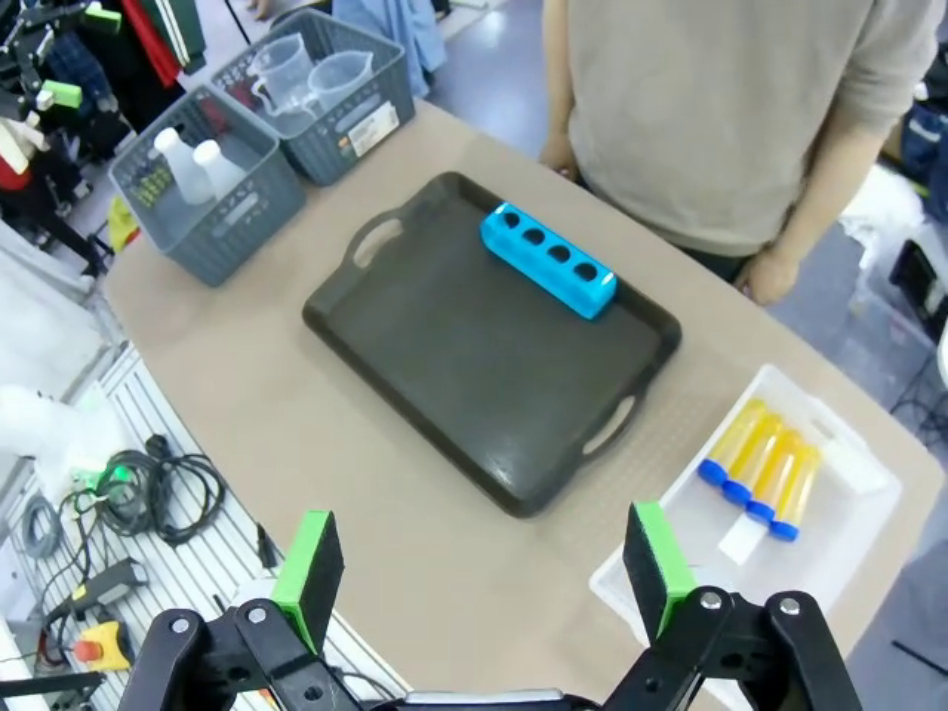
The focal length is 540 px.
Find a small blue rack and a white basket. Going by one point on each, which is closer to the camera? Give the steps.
Small blue rack: at (531, 248), depth ≈ 60.1 cm
White basket: at (732, 554), depth ≈ 50.5 cm
Depths: 50.5 < 60.1
Answer: white basket
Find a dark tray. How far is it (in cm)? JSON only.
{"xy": [489, 363], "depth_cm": 62.1}
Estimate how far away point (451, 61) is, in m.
2.112
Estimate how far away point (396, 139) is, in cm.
78.0
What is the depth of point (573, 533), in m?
0.544
